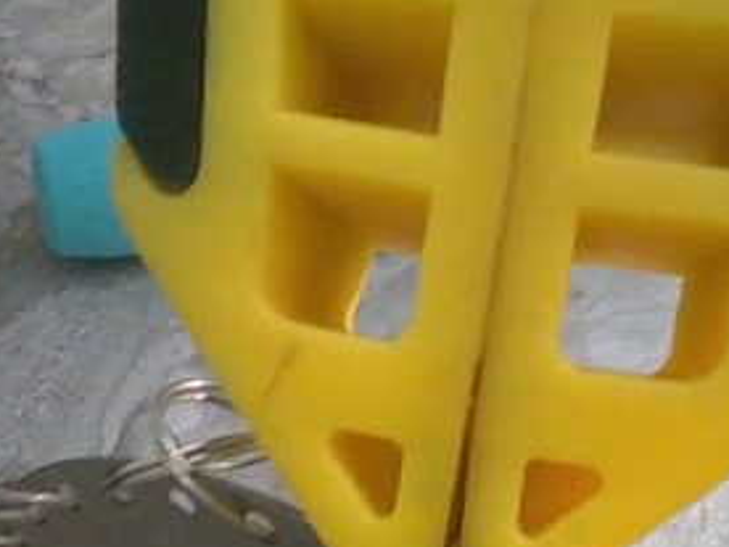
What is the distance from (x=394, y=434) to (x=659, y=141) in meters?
0.03

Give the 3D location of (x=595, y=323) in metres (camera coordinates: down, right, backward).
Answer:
(0.017, 0.075, -0.336)

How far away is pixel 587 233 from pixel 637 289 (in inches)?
11.66

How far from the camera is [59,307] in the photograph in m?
0.32

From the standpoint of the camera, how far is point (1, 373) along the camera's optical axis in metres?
0.30

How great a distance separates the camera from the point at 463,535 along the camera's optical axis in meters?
0.07

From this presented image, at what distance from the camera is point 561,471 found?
0.223ft

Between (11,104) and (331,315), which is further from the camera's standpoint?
(11,104)

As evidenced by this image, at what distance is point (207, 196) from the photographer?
2.60 inches

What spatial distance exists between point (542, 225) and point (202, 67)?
0.075 ft

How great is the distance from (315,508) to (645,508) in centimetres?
2.2

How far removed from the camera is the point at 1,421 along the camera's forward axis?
0.933ft

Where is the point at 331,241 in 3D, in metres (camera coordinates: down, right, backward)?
(-0.002, -0.002, -0.075)

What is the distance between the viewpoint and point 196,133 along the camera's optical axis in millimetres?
65

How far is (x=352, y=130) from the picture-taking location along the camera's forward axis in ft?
0.21

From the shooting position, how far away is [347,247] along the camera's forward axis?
0.08 metres

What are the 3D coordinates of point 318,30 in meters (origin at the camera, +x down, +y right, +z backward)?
(-0.015, -0.003, -0.066)

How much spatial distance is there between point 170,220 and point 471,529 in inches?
1.11
